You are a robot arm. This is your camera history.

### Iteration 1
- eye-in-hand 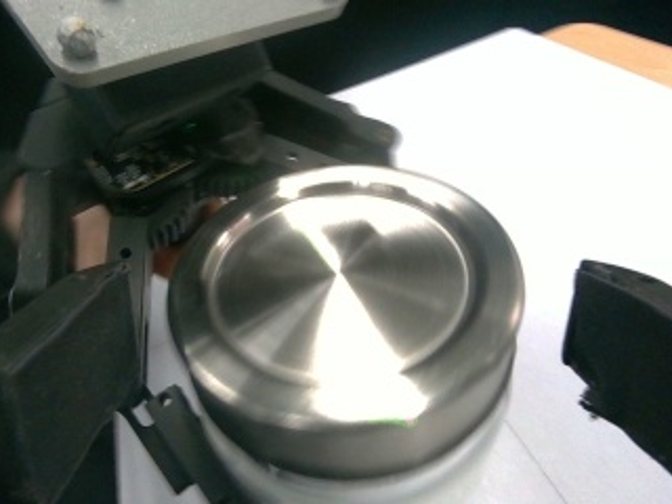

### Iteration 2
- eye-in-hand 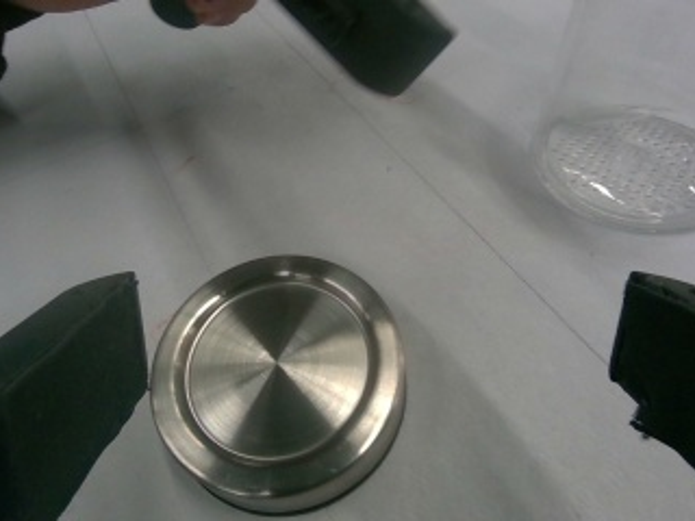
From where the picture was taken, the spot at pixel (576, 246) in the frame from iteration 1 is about 308 millimetres away.
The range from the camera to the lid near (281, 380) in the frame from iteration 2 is 129 millimetres.
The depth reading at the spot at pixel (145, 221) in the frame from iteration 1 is 118 millimetres.
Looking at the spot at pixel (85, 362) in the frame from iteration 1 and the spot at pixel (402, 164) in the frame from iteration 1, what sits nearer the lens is the spot at pixel (85, 362) in the frame from iteration 1.
